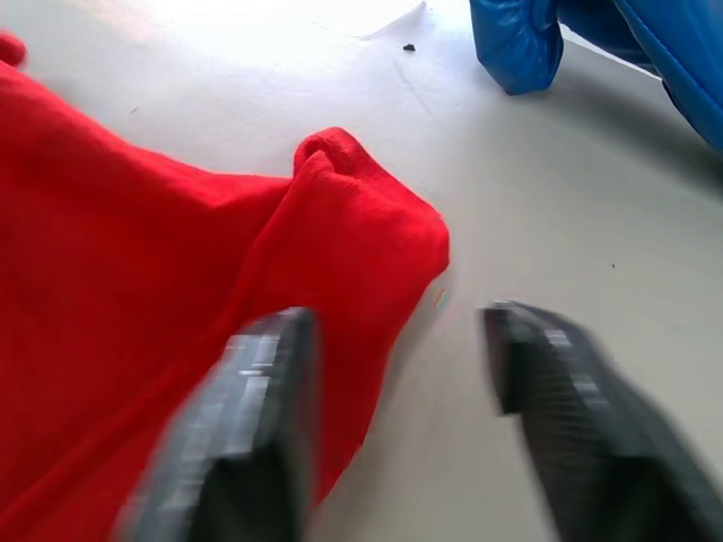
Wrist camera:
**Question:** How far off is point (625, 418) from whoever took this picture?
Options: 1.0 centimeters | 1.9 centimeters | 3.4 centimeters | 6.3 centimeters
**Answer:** 6.3 centimeters

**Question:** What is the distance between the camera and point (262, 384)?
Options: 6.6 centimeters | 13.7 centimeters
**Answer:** 6.6 centimeters

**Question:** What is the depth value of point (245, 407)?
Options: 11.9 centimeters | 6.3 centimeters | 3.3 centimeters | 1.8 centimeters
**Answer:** 6.3 centimeters

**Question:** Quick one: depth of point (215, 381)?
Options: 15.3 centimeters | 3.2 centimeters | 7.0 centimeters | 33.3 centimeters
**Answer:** 7.0 centimeters

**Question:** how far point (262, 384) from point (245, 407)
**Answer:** 0.5 centimeters

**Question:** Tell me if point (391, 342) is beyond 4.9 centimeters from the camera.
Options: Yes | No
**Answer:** Yes

